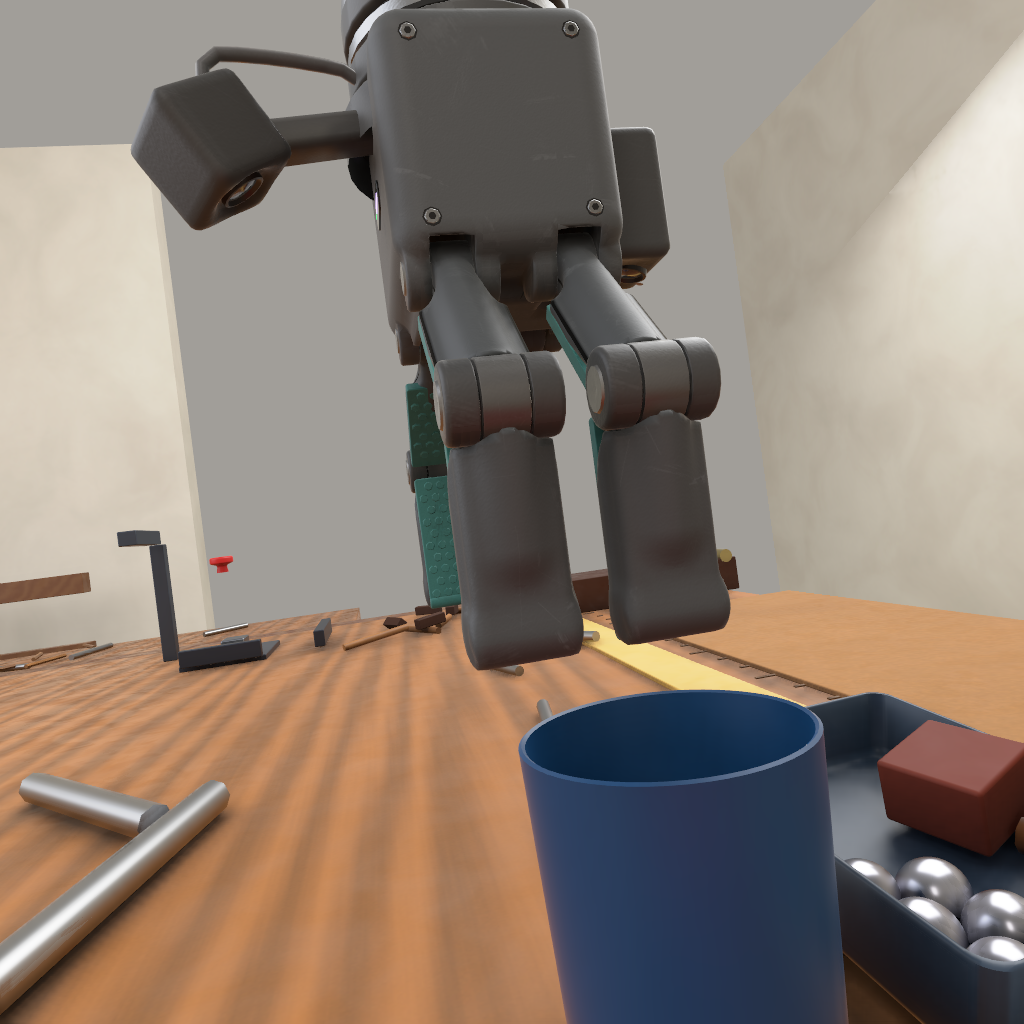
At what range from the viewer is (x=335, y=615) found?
2047 millimetres

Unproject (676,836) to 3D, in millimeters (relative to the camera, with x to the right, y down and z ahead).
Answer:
(40, 80, 180)

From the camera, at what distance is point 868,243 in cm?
269.4

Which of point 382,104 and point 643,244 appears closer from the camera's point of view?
point 382,104

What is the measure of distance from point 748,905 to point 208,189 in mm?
213

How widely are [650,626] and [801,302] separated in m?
3.36

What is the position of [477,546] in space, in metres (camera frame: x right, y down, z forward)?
(-0.006, 0.006, 0.134)

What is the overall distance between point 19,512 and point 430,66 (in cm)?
287.0

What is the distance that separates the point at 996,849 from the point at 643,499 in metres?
0.28

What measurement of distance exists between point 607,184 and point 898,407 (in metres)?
2.85

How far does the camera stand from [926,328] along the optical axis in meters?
2.47

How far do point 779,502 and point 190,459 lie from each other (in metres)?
2.59

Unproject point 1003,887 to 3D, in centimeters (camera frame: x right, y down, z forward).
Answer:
(19.4, 14.8, 29.0)

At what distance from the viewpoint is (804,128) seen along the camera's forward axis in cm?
297.1

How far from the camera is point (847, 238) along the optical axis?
280.2cm

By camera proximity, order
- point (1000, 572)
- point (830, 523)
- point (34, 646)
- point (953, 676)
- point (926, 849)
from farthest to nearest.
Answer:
point (830, 523)
point (34, 646)
point (1000, 572)
point (953, 676)
point (926, 849)

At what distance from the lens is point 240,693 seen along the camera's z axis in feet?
3.17

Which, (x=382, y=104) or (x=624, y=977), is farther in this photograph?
(x=624, y=977)

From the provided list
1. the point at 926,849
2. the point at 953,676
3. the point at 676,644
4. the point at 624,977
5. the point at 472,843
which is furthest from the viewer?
the point at 676,644

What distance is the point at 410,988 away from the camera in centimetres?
29.2

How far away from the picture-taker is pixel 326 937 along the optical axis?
1.110 feet

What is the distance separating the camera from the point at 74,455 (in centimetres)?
254.1

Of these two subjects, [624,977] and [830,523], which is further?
[830,523]
